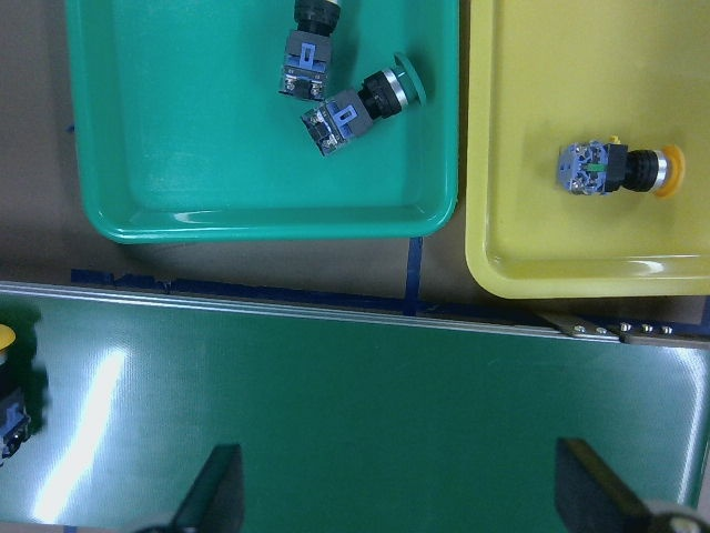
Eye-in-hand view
If the two vertical halves of the frame changed places, would the part of the shallow yellow plastic tray at [563, 72] be found to the right of the centre line? Format: JSON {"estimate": "no"}
Does the part of the shallow yellow plastic tray at [563, 72] fall inside the right half of the frame? Format: JSON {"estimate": "yes"}
For the slowest grab of the shallow green plastic tray at [195, 152], should the gripper parked at the left or right edge of the picture be used? Format: JSON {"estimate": "right"}
